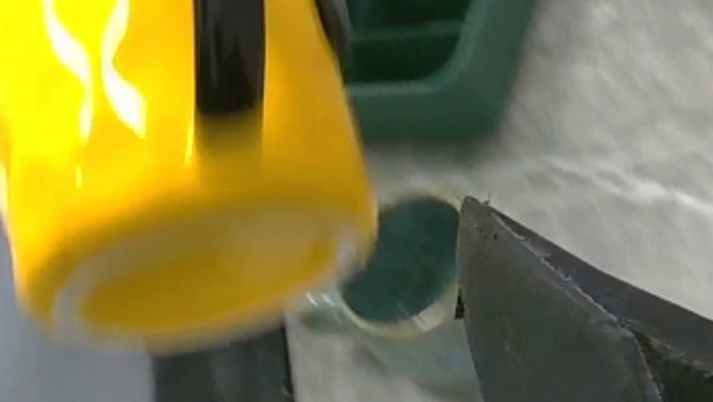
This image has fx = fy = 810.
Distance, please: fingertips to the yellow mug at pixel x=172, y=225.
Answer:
About 0.4 inches.
